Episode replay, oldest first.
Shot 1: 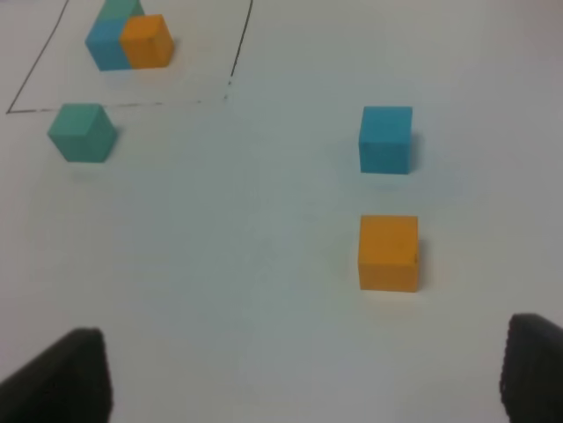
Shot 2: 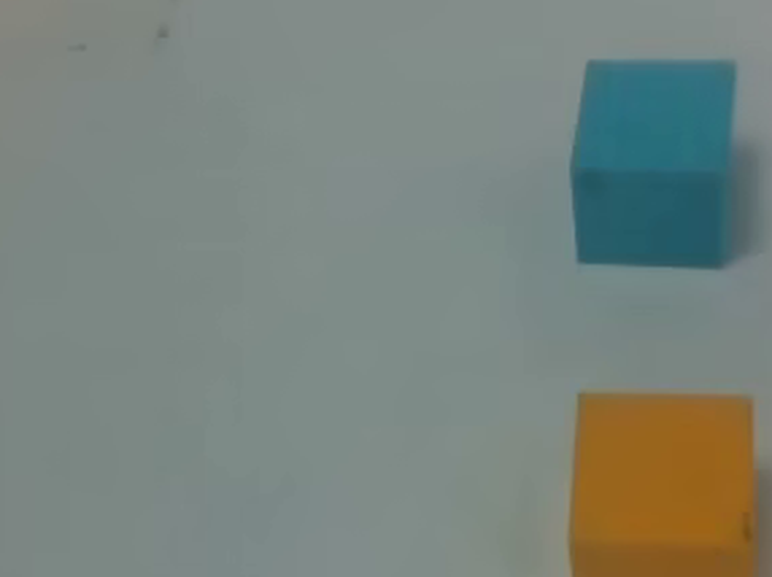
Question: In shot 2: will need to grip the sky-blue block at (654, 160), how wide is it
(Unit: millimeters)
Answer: 39

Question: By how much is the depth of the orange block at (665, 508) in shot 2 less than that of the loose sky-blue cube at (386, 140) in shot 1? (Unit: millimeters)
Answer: 55

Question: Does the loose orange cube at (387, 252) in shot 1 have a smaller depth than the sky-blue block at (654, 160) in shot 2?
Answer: Yes.

